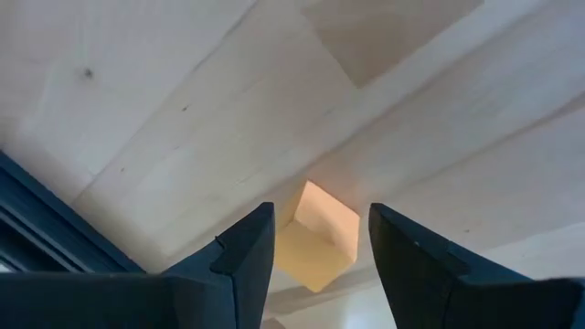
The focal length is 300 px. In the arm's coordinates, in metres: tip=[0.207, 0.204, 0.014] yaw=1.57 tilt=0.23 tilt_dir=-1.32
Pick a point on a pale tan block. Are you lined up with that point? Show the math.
Pale tan block: pixel (314, 239)
Where the gripper would land: (328, 195)
Offset right in the picture: about -0.002 m
Offset up in the picture: about -0.008 m
Picture right, in the arm's axes = (cos(yaw), sin(yaw)) = (cos(1.57), sin(1.57)) = (0.001, 1.000)
Picture up, in the arm's axes = (-sin(yaw), cos(yaw)) = (-1.000, 0.001)
Move = offset right * picture right + offset up * picture up = -0.002 * (0.001, 1.000) + (-0.008) * (-1.000, 0.001) = (0.008, -0.002) m
Goal = tip + move = (0.207, 0.204) + (0.008, -0.002) = (0.215, 0.202) m
Length of the move = sqrt(0.008^2 + (-0.002)^2) = 0.008 m
Lined up (within 0.02 m)? 0.008 < 0.02, so yes
